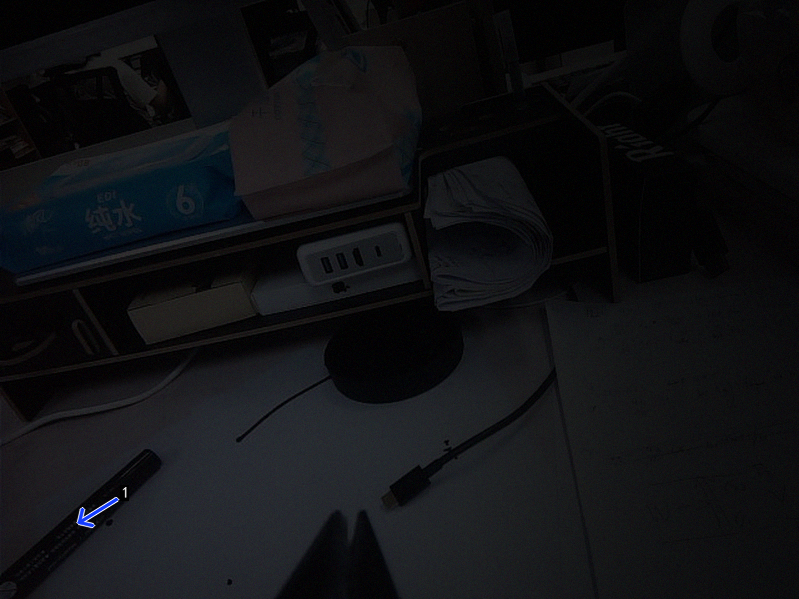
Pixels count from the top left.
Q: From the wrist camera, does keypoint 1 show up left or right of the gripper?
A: Left!
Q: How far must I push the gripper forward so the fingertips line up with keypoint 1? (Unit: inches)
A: Looks like 5.8 inches.
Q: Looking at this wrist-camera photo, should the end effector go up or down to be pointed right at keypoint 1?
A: Go down to aim at keypoint 1.
